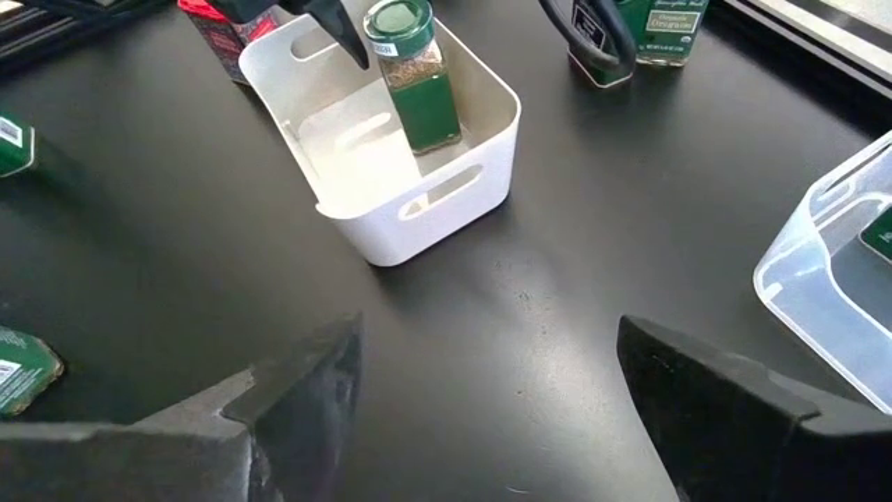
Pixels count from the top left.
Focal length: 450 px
Q1. Align with the green-lidded spice jar at [416, 77]: left or right?
A1. left

Q2. How much reach is still needed along the approach axis to get level with the green-lidded spice jar at [416, 77], in inches? Round it. Digits only.
A2. 9

